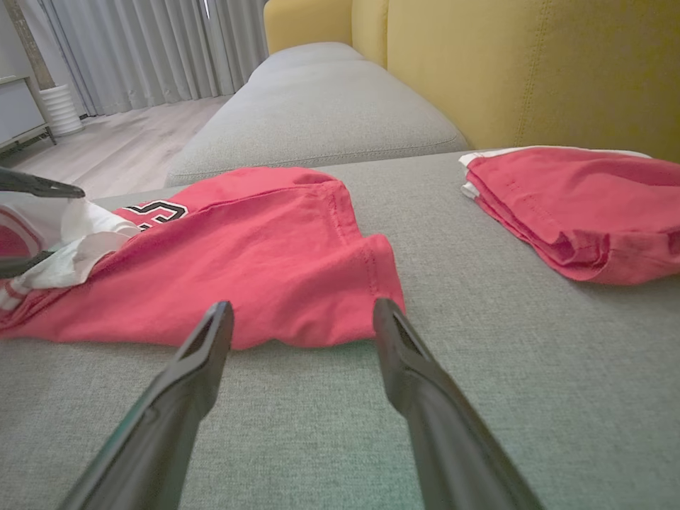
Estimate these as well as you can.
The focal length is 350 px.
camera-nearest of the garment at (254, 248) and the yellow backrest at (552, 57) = the garment
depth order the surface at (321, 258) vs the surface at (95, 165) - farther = the surface at (95, 165)
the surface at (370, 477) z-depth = 14cm
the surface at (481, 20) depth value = 61cm
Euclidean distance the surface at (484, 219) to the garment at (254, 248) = 18cm
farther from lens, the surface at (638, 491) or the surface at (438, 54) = the surface at (438, 54)
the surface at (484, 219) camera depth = 29cm
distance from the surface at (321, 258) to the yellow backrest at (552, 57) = 49cm
